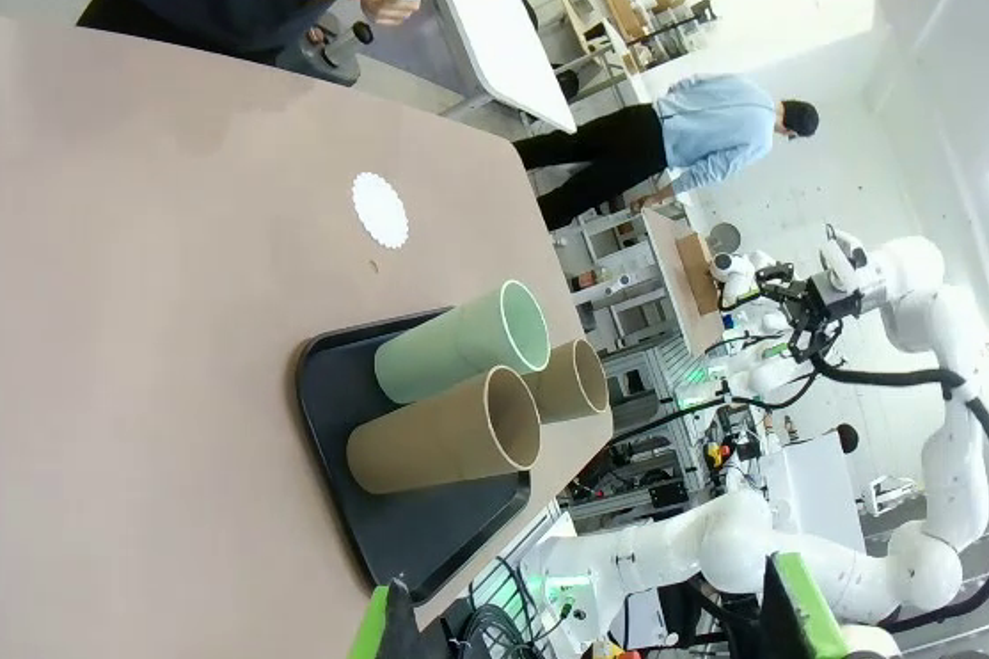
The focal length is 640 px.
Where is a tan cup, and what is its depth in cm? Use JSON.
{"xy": [476, 430], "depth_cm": 48.6}
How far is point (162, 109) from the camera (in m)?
0.44
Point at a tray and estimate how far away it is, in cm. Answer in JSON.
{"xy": [421, 535], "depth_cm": 62.1}
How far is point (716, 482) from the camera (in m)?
2.73
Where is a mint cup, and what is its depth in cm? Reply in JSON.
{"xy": [496, 331], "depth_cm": 55.6}
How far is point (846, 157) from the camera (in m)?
4.78
